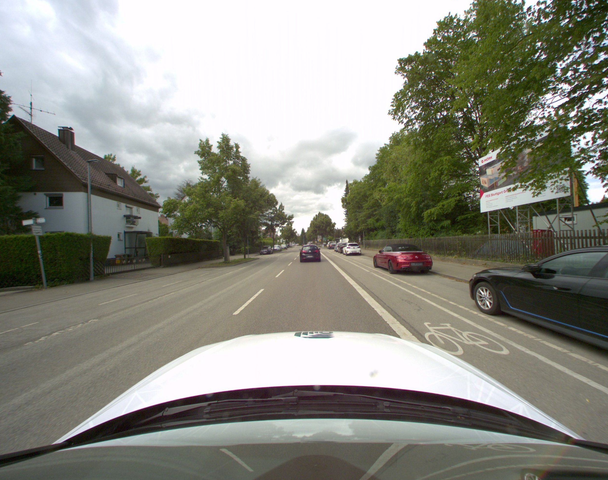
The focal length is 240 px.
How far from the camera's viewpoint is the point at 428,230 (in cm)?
1710

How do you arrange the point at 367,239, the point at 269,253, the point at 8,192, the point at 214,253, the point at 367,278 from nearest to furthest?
the point at 367,278 → the point at 8,192 → the point at 214,253 → the point at 367,239 → the point at 269,253

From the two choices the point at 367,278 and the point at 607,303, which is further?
the point at 367,278

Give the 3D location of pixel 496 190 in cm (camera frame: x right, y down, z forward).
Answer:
(994, -254, 1190)

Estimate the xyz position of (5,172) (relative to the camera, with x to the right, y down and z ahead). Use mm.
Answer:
(-17315, -3869, 14303)

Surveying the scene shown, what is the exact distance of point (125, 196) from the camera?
2182cm

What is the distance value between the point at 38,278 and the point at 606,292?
18.4 m

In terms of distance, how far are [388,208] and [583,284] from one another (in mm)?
24367

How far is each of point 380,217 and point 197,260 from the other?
2383 cm

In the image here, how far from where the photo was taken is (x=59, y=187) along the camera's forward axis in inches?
688

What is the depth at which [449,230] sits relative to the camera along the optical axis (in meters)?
15.2

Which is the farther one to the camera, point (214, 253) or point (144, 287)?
point (214, 253)

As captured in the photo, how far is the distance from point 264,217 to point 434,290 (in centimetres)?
5058

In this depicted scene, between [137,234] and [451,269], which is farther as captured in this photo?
[137,234]

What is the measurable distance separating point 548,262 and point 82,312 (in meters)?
10.4

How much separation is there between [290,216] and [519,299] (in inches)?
1817

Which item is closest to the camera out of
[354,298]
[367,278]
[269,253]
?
[354,298]

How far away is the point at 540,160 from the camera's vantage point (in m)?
5.97

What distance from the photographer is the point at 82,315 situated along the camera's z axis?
616cm

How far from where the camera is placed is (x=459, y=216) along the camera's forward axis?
610 inches

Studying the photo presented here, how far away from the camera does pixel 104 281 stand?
12.4 metres

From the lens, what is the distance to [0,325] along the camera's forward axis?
5787 millimetres

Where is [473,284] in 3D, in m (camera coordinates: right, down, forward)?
(3.89, 1.01, 5.31)
